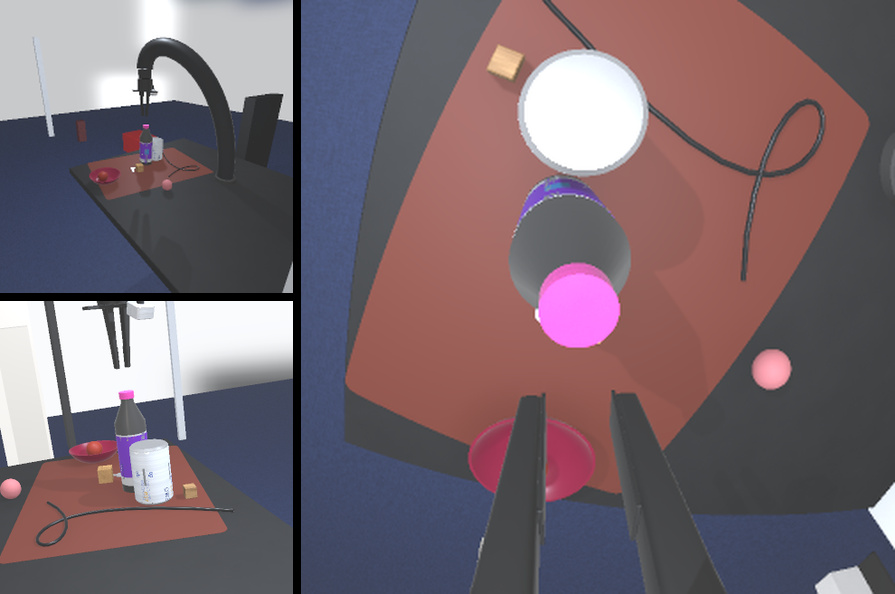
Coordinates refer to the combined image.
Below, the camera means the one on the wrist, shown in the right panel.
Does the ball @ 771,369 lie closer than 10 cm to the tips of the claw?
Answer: no
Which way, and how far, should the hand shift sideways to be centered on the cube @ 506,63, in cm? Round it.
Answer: Approximately 4 cm left.
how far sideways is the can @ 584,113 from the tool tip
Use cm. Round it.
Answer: About 1 cm right.
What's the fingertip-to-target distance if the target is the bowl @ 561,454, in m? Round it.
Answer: 0.36 m.
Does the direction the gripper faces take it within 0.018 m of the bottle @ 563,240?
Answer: no
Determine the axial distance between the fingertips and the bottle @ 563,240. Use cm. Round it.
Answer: Looks like 8 cm.
